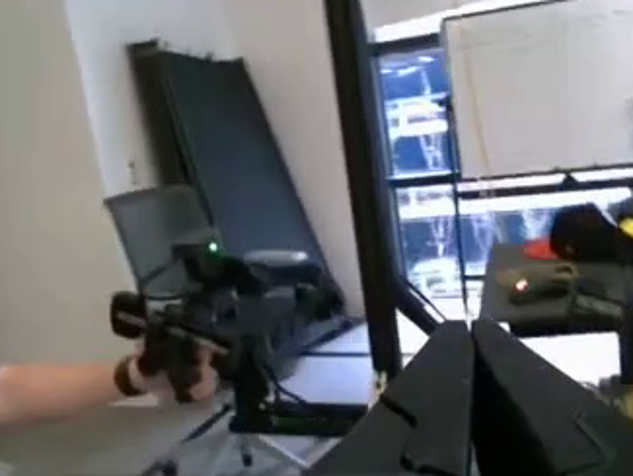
am i right that the spot at pixel (x=474, y=225) is further from camera than the spot at pixel (x=528, y=88)
Yes.
Any idea how far the spot at pixel (x=12, y=229) is from the spot at pixel (x=474, y=225)?
~8.1 feet.
What distance separates the spot at pixel (x=505, y=313) from the camera?
~3.9 feet.
Please report the distance between the lens and the spot at pixel (x=12, y=229).
~11.2 feet.
